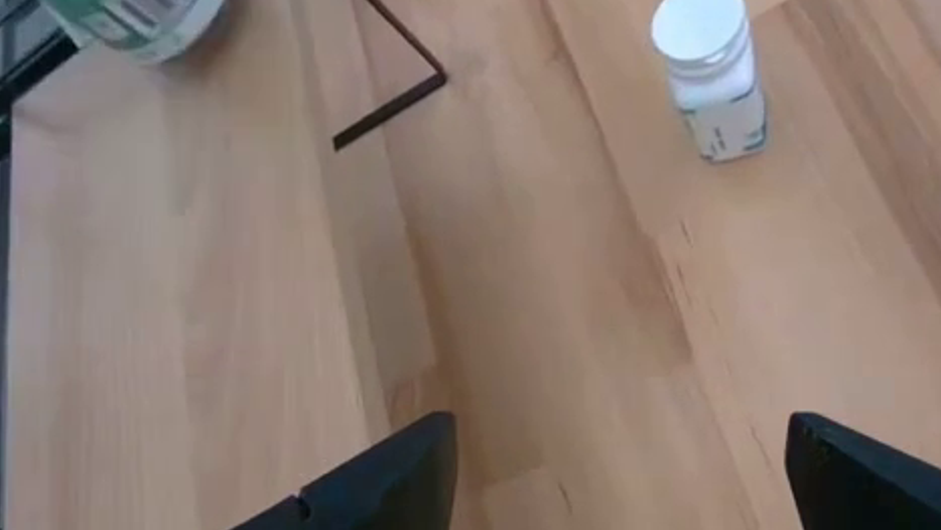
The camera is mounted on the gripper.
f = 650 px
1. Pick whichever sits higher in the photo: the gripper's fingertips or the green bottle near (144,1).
the green bottle near (144,1)
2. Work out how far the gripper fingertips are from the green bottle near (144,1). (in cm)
28.5 centimeters
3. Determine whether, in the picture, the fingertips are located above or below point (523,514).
above
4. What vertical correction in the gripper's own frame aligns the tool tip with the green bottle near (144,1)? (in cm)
8.7 centimeters up
